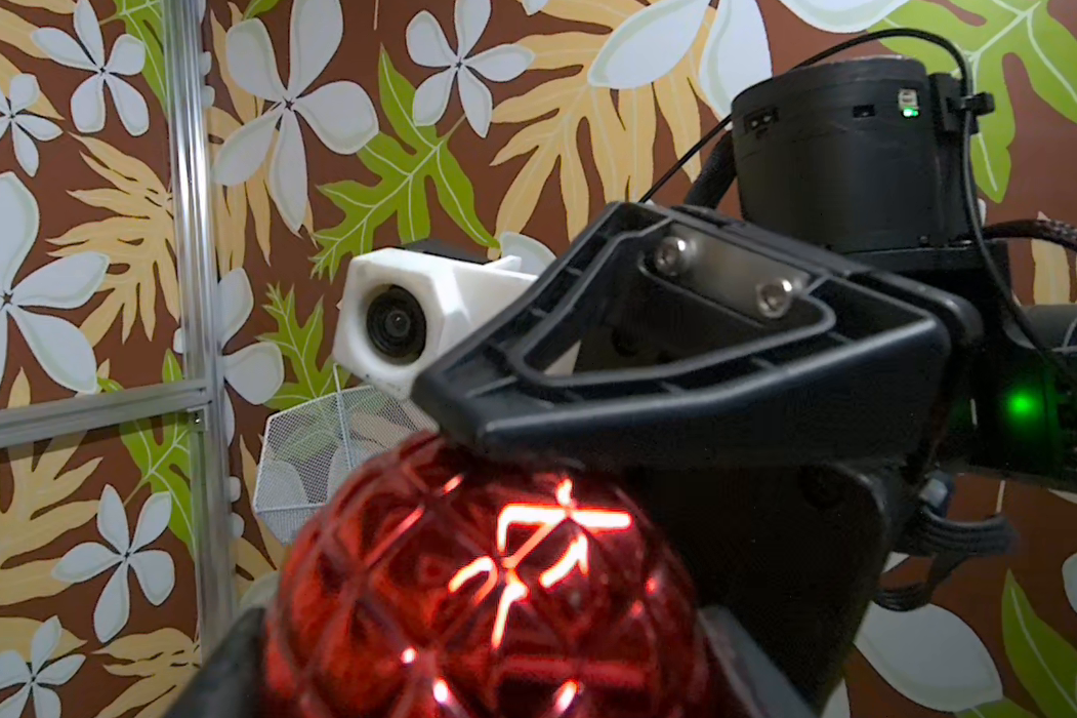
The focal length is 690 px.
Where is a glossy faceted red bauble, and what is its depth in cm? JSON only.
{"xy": [485, 649], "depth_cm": 6.8}
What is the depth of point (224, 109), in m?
0.866
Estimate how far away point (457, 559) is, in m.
0.073
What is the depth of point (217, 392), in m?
0.854
